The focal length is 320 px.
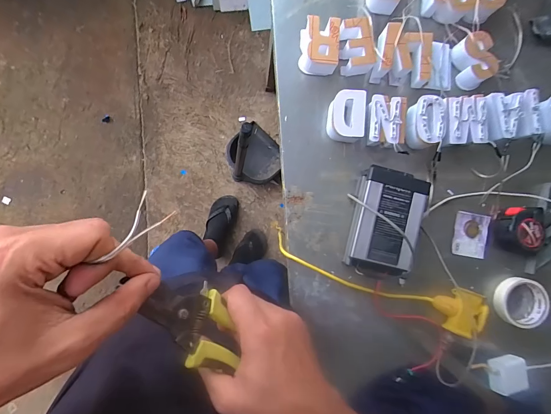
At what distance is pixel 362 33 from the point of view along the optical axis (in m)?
0.575

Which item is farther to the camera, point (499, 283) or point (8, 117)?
point (8, 117)

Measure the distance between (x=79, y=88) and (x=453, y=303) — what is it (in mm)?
1548

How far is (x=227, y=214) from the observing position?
1294mm

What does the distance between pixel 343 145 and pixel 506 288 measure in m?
0.424

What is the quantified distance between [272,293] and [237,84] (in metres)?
1.085

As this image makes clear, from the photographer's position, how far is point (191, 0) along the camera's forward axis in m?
1.399

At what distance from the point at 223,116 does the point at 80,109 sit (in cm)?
60.7

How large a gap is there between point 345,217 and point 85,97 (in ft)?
4.253

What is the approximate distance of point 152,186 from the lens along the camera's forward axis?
1332 millimetres

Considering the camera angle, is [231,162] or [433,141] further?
[231,162]

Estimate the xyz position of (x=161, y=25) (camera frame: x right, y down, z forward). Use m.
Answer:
(-0.505, -0.804, 1.396)

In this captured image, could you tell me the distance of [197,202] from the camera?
4.412 feet

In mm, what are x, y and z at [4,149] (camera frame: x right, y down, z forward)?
(-1134, -240, 1320)

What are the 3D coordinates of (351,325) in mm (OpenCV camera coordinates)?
(143, 225, 597)

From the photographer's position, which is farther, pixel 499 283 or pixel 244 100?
pixel 244 100

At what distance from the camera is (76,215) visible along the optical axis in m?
1.362

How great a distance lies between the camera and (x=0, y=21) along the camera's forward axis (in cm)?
132.0

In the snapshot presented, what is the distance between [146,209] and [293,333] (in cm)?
118.7

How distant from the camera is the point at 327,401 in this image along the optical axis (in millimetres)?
256

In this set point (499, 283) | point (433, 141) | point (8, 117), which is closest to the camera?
point (433, 141)

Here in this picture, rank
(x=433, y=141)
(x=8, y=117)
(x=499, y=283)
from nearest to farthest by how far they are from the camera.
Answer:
(x=433, y=141) < (x=499, y=283) < (x=8, y=117)

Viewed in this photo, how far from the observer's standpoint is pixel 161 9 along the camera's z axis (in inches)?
54.95
